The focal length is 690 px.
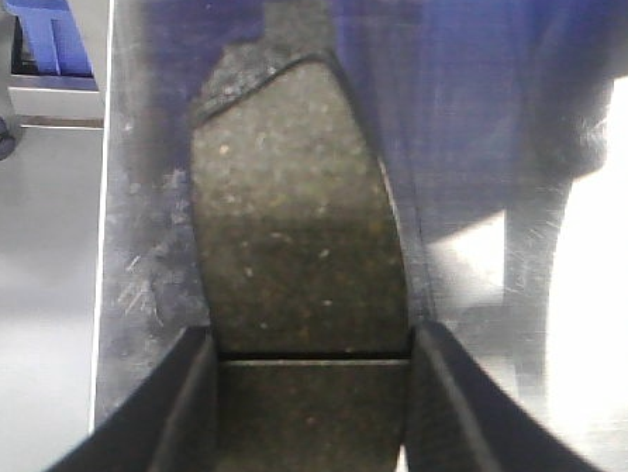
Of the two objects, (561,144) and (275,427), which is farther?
(561,144)

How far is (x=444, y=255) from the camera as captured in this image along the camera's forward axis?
1.366 ft

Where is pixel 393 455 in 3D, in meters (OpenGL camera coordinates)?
(0.014, -0.039, -0.126)

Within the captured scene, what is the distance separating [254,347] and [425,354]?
0.027m

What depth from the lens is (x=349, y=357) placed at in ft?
0.372

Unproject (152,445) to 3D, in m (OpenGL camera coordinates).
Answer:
(-0.019, -0.024, -0.082)

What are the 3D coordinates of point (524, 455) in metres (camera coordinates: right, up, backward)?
(0.024, -0.025, -0.080)

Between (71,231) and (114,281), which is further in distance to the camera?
(71,231)

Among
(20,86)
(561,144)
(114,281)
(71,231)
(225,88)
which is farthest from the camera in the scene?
(71,231)

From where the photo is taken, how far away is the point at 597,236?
0.431 meters

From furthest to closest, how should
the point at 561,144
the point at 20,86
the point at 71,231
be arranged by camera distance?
the point at 71,231, the point at 20,86, the point at 561,144

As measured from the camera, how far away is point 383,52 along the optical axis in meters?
0.462

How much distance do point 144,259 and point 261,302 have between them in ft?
0.981

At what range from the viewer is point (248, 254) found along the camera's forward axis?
0.107m

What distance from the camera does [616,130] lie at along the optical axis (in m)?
0.459

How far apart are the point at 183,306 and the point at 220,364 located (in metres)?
0.277

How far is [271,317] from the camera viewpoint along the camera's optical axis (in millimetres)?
111

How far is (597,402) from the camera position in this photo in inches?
15.65

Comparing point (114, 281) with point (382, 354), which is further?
point (114, 281)

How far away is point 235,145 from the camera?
0.106 m

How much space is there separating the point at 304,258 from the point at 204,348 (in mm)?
20

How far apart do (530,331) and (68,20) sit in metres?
0.710

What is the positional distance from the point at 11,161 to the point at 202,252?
1313 mm
